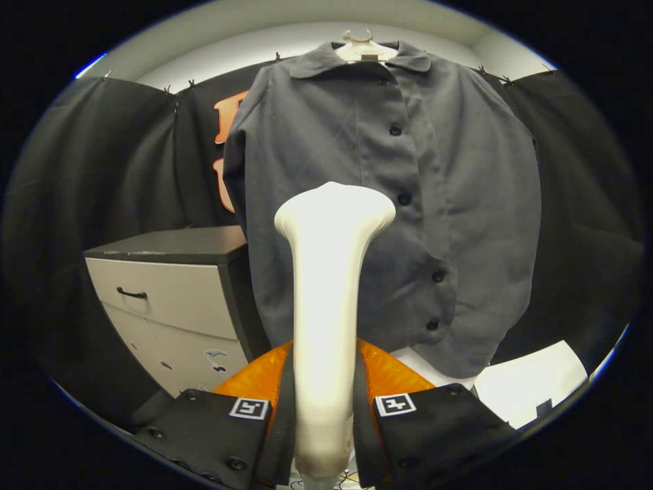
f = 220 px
how far away is the spot at pixel (367, 137) from the camera in this shot
A: 45 cm
B: 13 cm
C: 24 cm

C

Is the spot at pixel (260, 368) located more distant from the camera compared to the spot at pixel (388, 294)?
A: Yes
B: No

B

The spot at pixel (189, 143) farther than the spot at pixel (375, 317) by?
A: 35 cm
B: 19 cm
C: 65 cm

C

